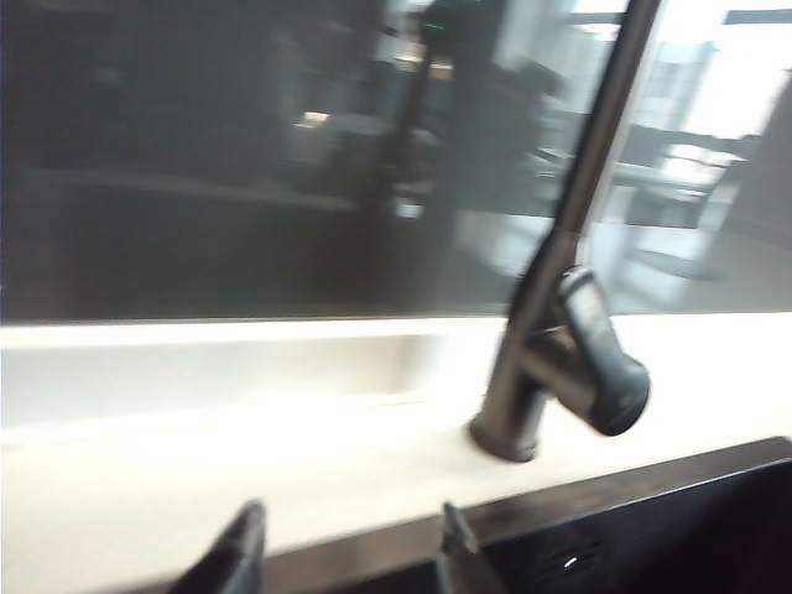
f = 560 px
The approach depth from the fingertips to the faucet near <559, 349> is about 19.2 cm.
Taken left-right from the claw, the faucet near <559, 349> is located 9.1 cm right.
